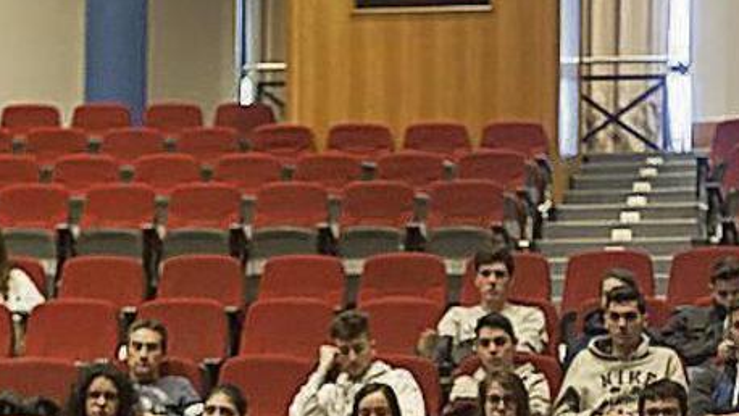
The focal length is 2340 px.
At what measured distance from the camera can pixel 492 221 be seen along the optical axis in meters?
11.4

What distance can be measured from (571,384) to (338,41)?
6246 mm

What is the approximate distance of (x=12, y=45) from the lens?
727 inches

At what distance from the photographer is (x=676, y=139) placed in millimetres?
18532

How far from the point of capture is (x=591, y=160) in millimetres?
15371

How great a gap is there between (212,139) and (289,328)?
4035 mm

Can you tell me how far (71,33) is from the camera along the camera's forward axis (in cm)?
1865

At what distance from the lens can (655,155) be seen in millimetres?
15399

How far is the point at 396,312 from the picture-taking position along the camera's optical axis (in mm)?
9693

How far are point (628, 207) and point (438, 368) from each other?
4496mm

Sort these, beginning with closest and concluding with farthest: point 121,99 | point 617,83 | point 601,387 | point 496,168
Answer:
point 601,387 < point 496,168 < point 121,99 < point 617,83

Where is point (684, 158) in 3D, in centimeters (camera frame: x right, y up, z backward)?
(202, 32, -1513)

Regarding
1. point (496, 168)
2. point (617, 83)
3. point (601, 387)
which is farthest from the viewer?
point (617, 83)

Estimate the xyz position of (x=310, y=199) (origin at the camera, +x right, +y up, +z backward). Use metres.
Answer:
(-0.29, 0.04, -11.57)

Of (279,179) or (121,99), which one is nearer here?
(279,179)

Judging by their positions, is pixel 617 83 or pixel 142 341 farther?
pixel 617 83

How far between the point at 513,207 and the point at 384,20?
9.99 feet

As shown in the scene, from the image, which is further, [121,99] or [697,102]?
[697,102]

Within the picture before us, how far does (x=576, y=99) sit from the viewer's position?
50.7 ft

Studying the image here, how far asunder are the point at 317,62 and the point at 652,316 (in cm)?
543

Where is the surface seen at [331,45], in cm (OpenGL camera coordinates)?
(-23, 100, -1448)

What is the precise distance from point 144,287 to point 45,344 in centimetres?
93

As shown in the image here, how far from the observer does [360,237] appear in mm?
11252
